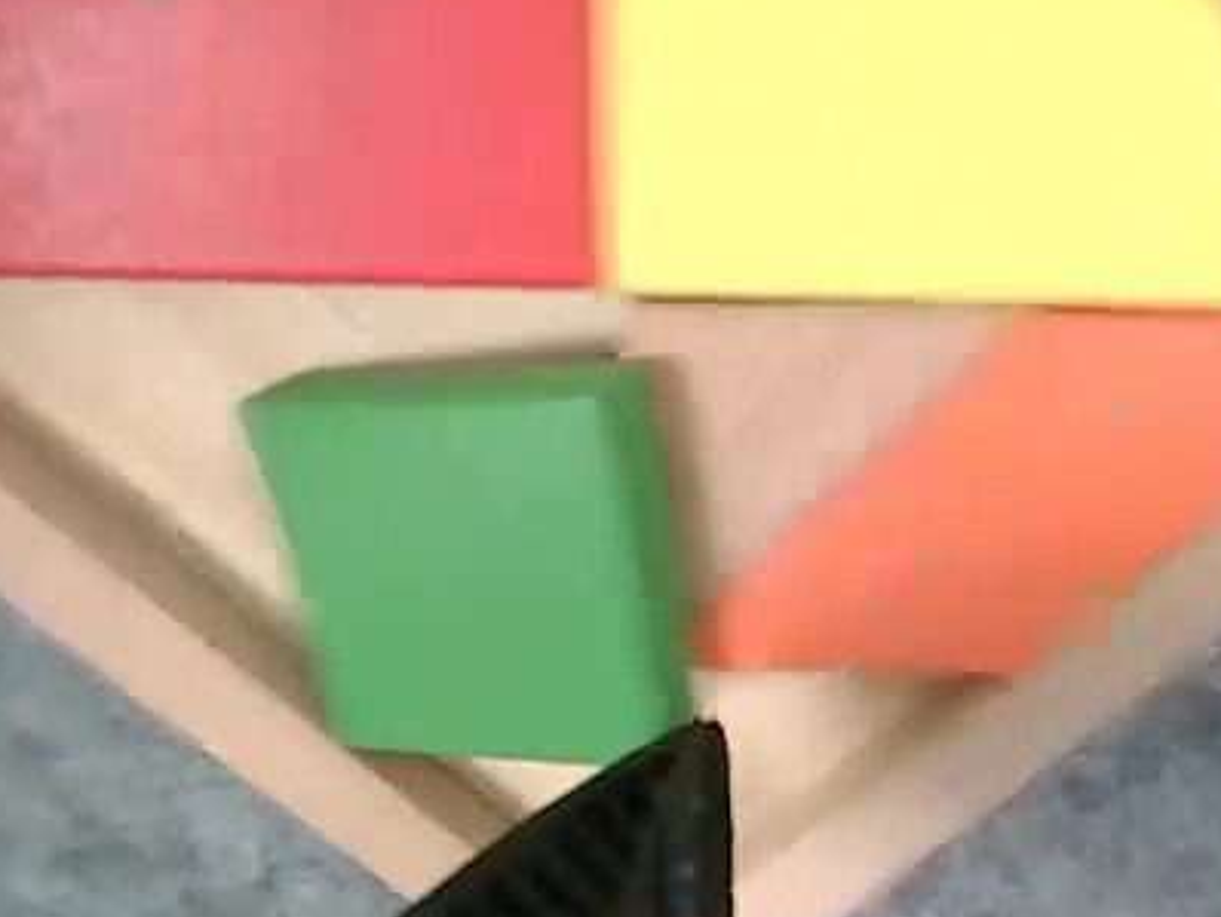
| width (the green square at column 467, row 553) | 3.5 centimeters |
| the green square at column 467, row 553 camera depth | 12.7 centimeters |
